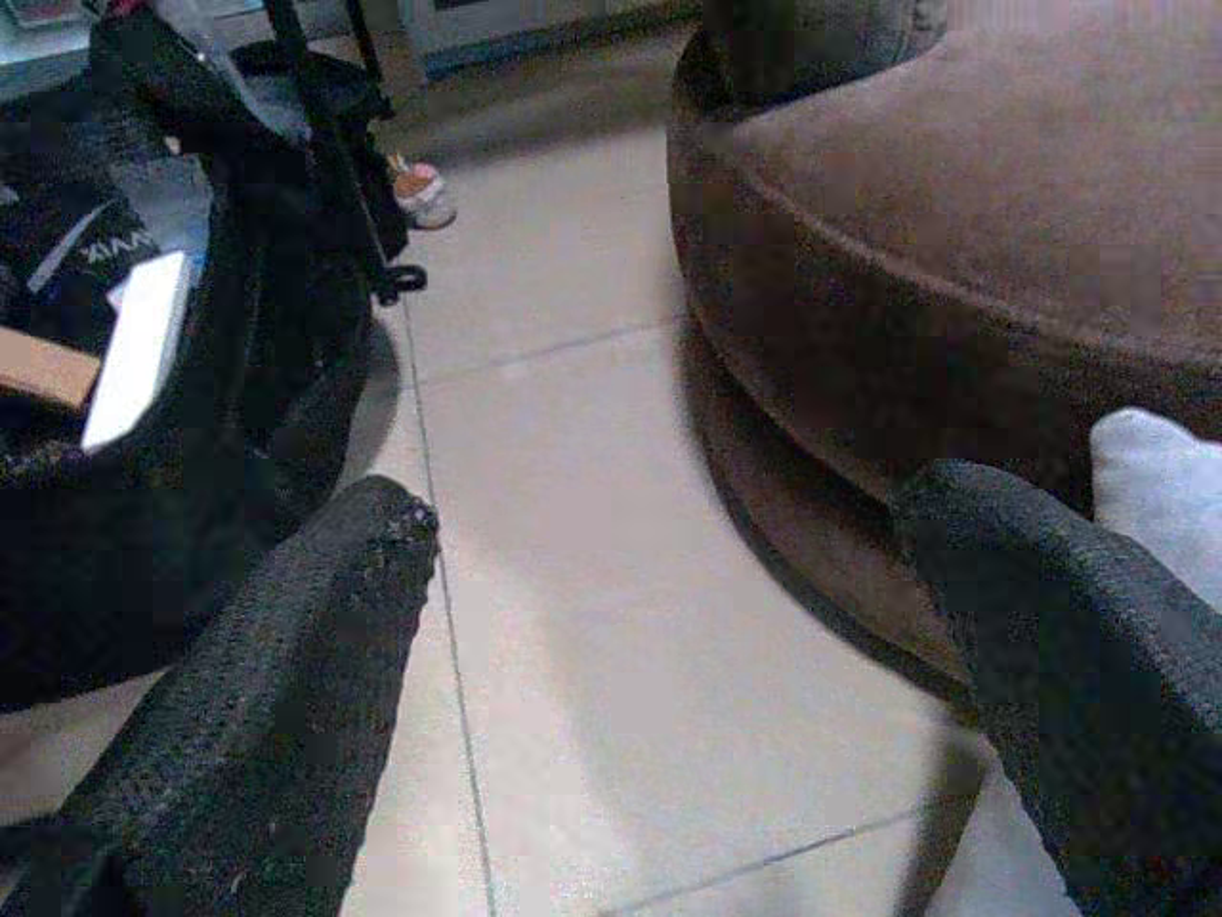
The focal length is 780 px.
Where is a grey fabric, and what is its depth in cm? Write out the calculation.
Position in the image: (783, 48)
Edges: (716, 51), (925, 51)
Apparent size = 925 − 716 = 209 px
Real size ≈ 10.7 cm
Distance from the camera = focal length × real size / apparent size = 780 × 10.7 / 209 = 39.9 cm
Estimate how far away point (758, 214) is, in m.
0.404
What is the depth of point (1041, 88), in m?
0.345
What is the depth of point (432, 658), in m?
0.646
